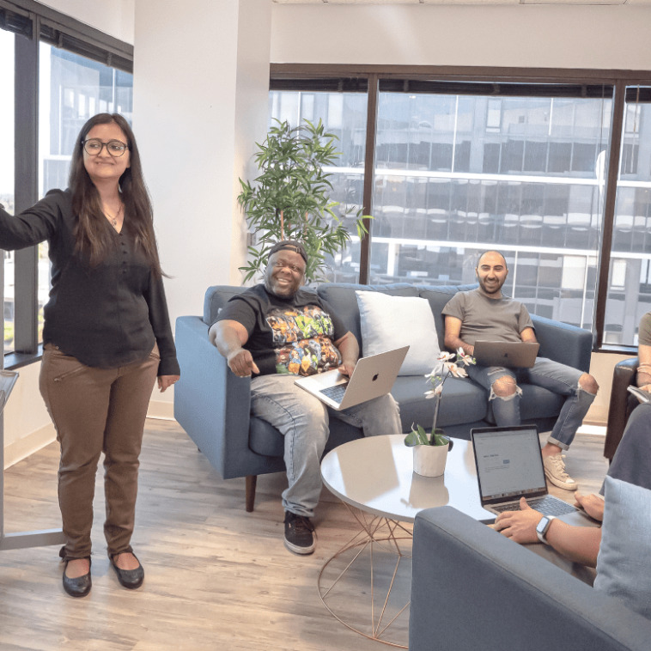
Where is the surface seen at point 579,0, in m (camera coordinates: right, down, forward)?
(1.55, -1.98, 4.50)

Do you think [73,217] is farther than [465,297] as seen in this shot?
No

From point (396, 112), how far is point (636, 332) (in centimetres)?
218

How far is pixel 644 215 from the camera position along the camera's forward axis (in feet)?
15.9

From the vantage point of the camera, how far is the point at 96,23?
4031mm

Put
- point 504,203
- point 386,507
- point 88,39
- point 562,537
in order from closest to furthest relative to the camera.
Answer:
point 562,537
point 386,507
point 88,39
point 504,203

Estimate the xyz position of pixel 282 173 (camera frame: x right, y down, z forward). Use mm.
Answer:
(-248, -872, 4223)

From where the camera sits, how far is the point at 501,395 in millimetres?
3570

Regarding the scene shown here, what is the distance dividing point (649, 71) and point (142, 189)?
11.8 ft

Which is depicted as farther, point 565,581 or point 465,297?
point 465,297

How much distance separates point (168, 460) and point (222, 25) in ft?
7.79

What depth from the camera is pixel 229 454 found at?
3014 mm

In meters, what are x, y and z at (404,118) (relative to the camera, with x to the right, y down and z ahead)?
(0.53, -1.39, 4.96)

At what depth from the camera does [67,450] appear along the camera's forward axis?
238 centimetres

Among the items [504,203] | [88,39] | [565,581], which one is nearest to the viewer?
[565,581]

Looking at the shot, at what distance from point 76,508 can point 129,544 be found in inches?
10.9

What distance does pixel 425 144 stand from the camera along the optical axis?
16.3 ft

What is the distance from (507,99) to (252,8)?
5.75 ft

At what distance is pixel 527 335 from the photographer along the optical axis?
399 cm

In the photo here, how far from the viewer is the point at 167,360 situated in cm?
254

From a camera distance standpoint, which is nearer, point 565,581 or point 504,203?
point 565,581

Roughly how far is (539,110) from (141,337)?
3.48 m

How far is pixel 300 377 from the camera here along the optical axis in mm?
3135
